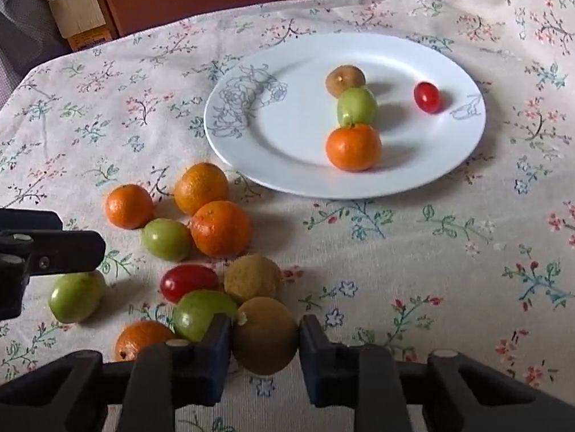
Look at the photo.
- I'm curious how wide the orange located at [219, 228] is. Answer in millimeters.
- Just about 33 millimeters.
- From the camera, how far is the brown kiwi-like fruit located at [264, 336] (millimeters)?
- The camera is 134 millimeters from the brown kiwi-like fruit located at [264, 336].
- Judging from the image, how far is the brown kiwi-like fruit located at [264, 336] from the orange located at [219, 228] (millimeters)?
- Somewhere around 99 millimeters.
